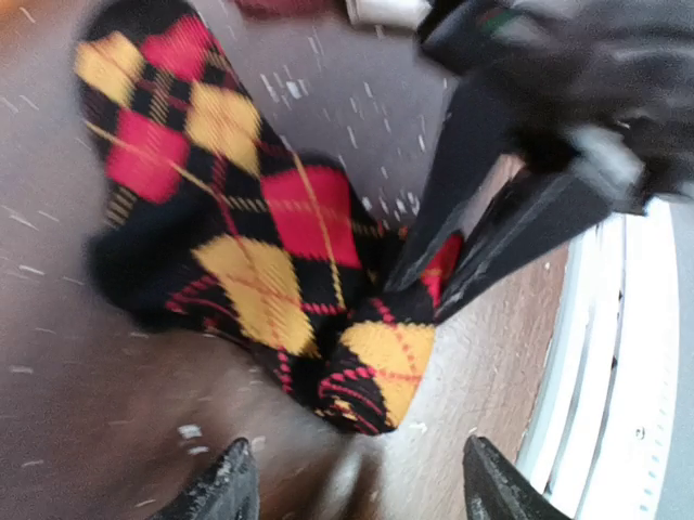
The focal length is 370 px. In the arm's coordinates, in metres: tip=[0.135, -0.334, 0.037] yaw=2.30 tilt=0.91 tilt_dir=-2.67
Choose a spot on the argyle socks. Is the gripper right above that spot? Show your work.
Argyle socks: at (260, 249)
Going straight down, the gripper lands at: (332, 449)
Offset right in the image ≈ -0.032 m
Offset up in the image ≈ 0.071 m
Image right, in the arm's axes = (cos(yaw), sin(yaw)) = (cos(2.30), sin(2.30)) = (-0.666, 0.746)
Image up, in the arm's axes = (-sin(yaw), cos(yaw)) = (-0.746, -0.666)
Move = offset right × image right + offset up × image up = -0.032 × (-0.666, 0.746) + 0.071 × (-0.746, -0.666) = (-0.032, -0.071) m
Goal = tip + move = (0.135, -0.334) + (-0.032, -0.071) = (0.103, -0.405) m
Distance to move = √((-0.032)² + (-0.071)²) = 0.078 m
Lined up (within 0.02 m)? 0.078 ≥ 0.02, so no
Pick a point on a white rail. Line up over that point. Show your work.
White rail: at (607, 358)
Going straight down, the gripper lands at: (332, 449)
Offset right in the image ≈ 0.167 m
Offset up in the image ≈ 0.035 m
Image right, in the arm's axes = (cos(yaw), sin(yaw)) = (cos(2.30), sin(2.30)) = (-0.666, 0.746)
Image up, in the arm's axes = (-sin(yaw), cos(yaw)) = (-0.746, -0.666)
Move = offset right × image right + offset up × image up = 0.167 × (-0.666, 0.746) + 0.035 × (-0.746, -0.666) = (-0.137, 0.101) m
Goal = tip + move = (0.135, -0.334) + (-0.137, 0.101) = (-0.002, -0.233) m
Distance to move = √((-0.137)² + 0.101²) = 0.170 m
Already lined up (within 0.02 m)? 0.170 ≥ 0.02, so no
